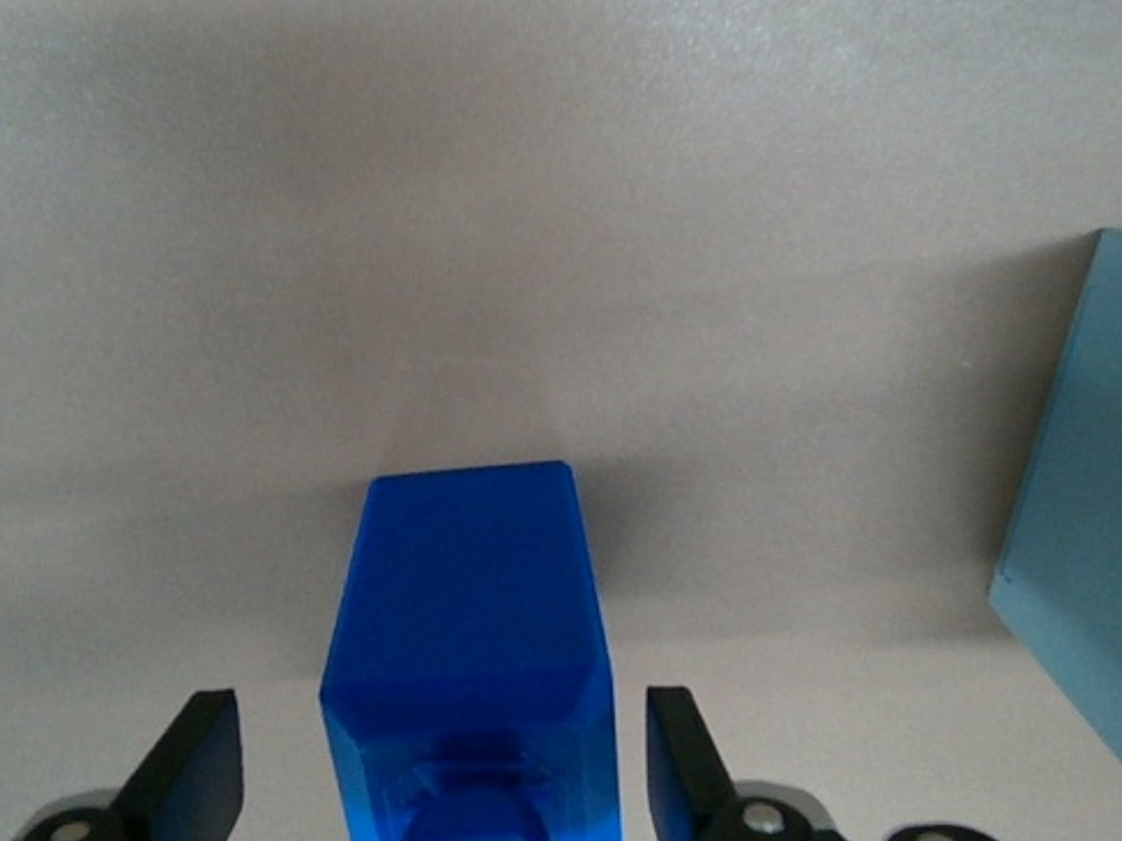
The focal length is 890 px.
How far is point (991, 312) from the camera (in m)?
0.182
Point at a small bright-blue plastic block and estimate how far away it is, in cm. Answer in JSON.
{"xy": [466, 685], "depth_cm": 13.4}
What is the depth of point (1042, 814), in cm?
23.3
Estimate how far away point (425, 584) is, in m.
0.158
